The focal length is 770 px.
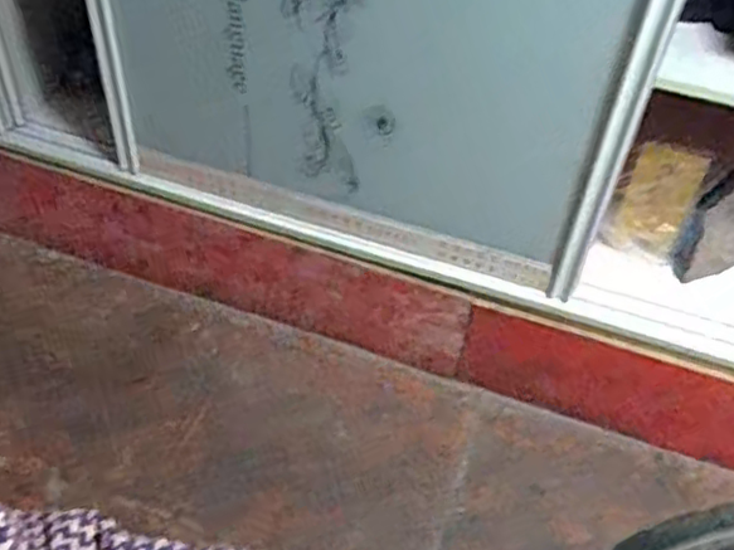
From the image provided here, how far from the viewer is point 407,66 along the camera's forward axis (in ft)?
3.73

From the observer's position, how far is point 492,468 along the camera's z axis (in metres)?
1.30

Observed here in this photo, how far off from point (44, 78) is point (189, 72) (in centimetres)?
65.2

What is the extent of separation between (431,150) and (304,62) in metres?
0.25

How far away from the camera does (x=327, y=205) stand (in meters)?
1.28

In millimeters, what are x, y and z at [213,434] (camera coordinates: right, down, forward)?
(-259, 270, 1305)

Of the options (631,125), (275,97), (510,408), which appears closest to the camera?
(631,125)

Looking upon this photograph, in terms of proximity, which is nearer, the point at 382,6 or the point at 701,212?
the point at 382,6

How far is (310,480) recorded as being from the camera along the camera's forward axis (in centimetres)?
123.2

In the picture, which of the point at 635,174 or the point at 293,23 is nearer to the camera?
the point at 293,23

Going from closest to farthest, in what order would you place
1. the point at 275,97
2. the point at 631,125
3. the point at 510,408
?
the point at 631,125, the point at 275,97, the point at 510,408

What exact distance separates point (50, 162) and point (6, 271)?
24.6 centimetres

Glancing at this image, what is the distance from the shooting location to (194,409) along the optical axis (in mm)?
1345

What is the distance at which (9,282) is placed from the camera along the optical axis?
1528 millimetres

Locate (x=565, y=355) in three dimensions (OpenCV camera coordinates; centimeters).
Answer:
(33.4, 13.5, 128.8)

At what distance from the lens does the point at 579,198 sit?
1.12 metres

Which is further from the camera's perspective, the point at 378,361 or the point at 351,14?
the point at 378,361

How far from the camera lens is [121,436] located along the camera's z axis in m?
1.32

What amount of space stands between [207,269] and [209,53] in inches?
16.26

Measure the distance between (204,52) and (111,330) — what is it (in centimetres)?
56.2

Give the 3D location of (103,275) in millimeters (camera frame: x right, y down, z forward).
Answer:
(-523, 0, 1539)

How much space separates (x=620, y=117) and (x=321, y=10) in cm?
43.2

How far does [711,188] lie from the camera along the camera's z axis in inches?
48.98
